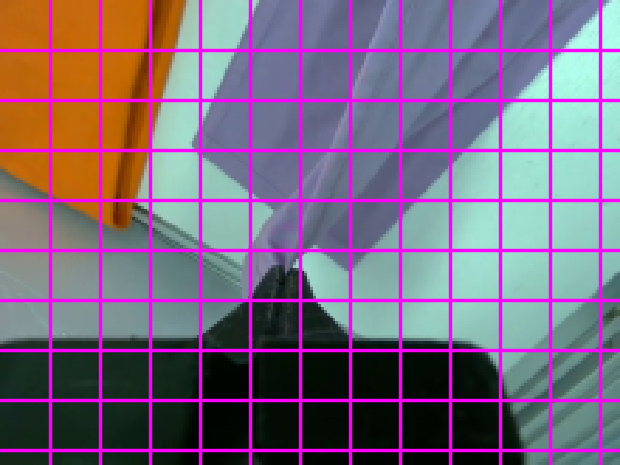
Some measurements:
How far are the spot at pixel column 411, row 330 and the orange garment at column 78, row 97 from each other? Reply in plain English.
distance from the spot at pixel column 411, row 330 to the orange garment at column 78, row 97 is roughly 37.2 cm
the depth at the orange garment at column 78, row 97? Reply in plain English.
Relative to the camera, the orange garment at column 78, row 97 sits at a depth of 33.4 cm.
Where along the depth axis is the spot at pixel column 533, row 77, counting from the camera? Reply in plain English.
The camera sees the spot at pixel column 533, row 77 at a depth of 25.7 cm.
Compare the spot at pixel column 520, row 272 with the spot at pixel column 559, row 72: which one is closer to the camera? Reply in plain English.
Of the spot at pixel column 520, row 272 and the spot at pixel column 559, row 72, the lower depth value goes to the spot at pixel column 559, row 72.
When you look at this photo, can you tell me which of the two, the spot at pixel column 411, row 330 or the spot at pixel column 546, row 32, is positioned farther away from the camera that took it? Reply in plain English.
Between the spot at pixel column 411, row 330 and the spot at pixel column 546, row 32, the more distant from the lens is the spot at pixel column 411, row 330.
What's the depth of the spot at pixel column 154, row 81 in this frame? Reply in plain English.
The depth of the spot at pixel column 154, row 81 is 32.1 cm.
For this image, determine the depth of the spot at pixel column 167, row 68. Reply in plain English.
Measured from the camera, the spot at pixel column 167, row 68 is 32.2 cm away.
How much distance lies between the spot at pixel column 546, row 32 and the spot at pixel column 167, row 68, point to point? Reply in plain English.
A straight line from the spot at pixel column 546, row 32 to the spot at pixel column 167, row 68 would be 28.5 cm long.
